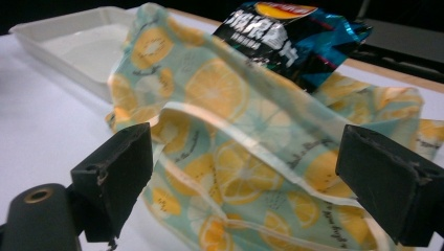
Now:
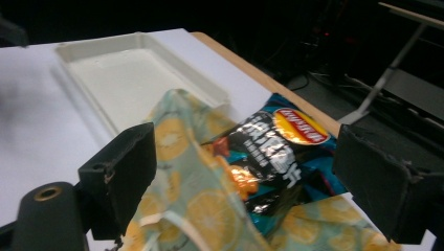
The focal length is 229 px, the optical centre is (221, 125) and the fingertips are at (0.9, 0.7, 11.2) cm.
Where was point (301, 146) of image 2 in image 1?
[290, 21]
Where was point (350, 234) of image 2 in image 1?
[362, 107]
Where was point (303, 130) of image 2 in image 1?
[288, 9]
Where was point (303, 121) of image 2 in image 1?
[286, 5]
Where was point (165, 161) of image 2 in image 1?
[153, 65]
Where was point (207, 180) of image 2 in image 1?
[200, 56]
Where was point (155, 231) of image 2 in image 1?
[159, 142]
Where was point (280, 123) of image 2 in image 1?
[263, 10]
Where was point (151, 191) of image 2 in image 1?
[144, 102]
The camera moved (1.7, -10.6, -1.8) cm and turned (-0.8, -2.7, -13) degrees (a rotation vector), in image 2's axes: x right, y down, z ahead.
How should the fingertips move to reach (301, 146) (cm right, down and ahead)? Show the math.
Same point in image 1: (290, 21)
Lens distortion: small
Without the rotation = (290, 21) rotated by (0.8, 2.7, 13) degrees = (325, 35)
Shift in y = 35 - 146 = -111 px
Pixels from centre = 35 - 125 = -90 px
Depth = (focal length * move down - pixels from centre * move ahead) / shift = (229 * (-10.6) - (-90) * (-1.8)) / (-111) = (-2427.4 - 162) / (-111) = -2589.4 / (-111) = 23.3 cm
Right of the camera = (x - centre x) * depth / focal length = (301 - 221) * 23.3 / 229 = 8.1 cm
Down from the camera = (y - centre y) * depth / focal length = (146 - 125) * 23.3 / 229 = 2.1 cm
Offset = (right, down, depth) - fingertips = (8.1, 2.1, 23.3) - (0.9, 0.7, 11.2) = (7.2, 1.4, 12.1) cm
If I closed now, would that point be between the fingertips? no
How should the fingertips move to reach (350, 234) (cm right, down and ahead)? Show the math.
Same point in image 1: (362, 107)
Lens distortion: small
Without the rotation = (362, 107) rotated by (0.8, 2.7, 13) degrees = (378, 138)
Shift in y = 138 - 234 = -96 px
Pixels from centre = 138 - 125 = 13 px
Depth = (focal length * move down - pixels from centre * move ahead) / shift = (229 * (-10.6) - 13 * (-1.8)) / (-96) = (-2427.4 - (-23.4)) / (-96) = -2404 / (-96) = 25.0 cm
Right of the camera ~ 14.2 cm
Down from the camera ~ 12.2 cm
Offset = (right, down, depth) - fingertips = (14.2, 12.2, 25.0) - (0.9, 0.7, 11.2) = (13.3, 11.5, 13.8) cm
If I closed now, would that point be between the fingertips? no
